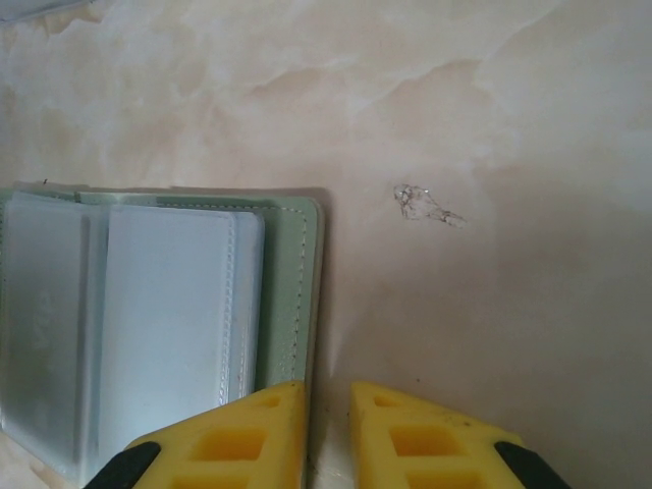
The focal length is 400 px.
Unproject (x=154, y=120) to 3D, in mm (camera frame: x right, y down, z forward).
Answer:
(-55, -41, 128)

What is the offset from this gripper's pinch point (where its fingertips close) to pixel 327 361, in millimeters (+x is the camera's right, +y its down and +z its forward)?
(0, -8, 4)

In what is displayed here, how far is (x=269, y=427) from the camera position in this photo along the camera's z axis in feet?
0.227

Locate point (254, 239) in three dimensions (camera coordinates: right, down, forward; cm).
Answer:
(-1.7, -0.2, 9.6)

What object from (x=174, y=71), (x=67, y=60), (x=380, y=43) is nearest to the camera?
(x=380, y=43)

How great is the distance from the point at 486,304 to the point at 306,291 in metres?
0.040

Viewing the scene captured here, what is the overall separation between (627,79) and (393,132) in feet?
0.138

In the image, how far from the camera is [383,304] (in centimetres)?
9.0

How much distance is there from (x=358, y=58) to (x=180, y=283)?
0.239ft

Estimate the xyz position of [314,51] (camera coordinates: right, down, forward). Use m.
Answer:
(-0.003, -0.049, 0.098)

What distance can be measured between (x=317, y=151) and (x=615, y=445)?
84mm

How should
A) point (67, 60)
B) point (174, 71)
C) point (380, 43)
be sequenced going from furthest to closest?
point (67, 60), point (174, 71), point (380, 43)

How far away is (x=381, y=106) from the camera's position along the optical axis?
0.295 ft

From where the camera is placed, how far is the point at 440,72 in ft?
0.274

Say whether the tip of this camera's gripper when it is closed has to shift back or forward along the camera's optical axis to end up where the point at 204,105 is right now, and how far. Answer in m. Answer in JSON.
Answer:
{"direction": "forward", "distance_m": 0.024}

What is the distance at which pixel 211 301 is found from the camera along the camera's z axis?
4.04 inches

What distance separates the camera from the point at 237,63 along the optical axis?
4.35 inches

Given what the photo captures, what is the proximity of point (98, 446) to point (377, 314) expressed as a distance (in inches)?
4.21

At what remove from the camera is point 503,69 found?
0.254ft

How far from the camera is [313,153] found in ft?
0.324

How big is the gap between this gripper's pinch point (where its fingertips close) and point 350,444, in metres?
0.012

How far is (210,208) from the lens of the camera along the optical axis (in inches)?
4.47

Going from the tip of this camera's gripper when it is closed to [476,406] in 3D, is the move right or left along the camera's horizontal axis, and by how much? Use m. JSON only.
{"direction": "right", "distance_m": 0.030}

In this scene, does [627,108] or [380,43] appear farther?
[380,43]

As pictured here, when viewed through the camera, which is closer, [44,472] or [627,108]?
[627,108]

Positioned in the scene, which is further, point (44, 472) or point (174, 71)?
point (44, 472)

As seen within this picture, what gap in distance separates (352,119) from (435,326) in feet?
0.165
